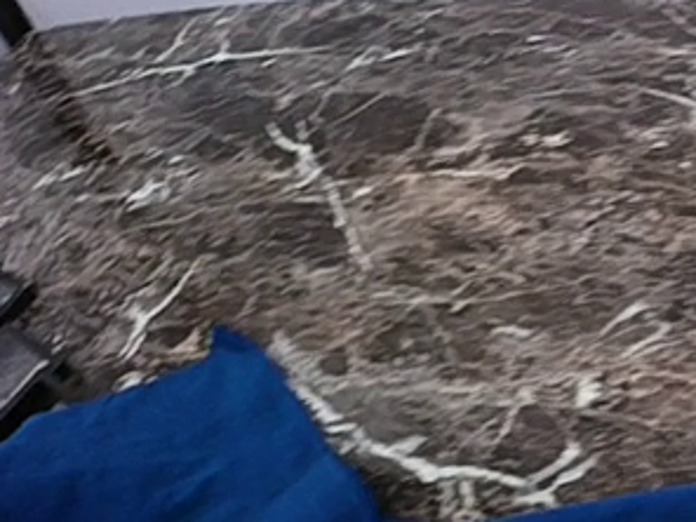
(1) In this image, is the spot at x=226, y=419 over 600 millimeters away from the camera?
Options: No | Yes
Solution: No
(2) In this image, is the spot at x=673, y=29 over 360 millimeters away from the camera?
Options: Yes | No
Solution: Yes
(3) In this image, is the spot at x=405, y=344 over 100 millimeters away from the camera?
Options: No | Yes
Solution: Yes
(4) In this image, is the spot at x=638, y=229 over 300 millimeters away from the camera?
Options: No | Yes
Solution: Yes
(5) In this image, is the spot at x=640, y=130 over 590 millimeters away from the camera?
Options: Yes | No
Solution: No
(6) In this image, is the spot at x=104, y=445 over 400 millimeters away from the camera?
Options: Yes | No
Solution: No
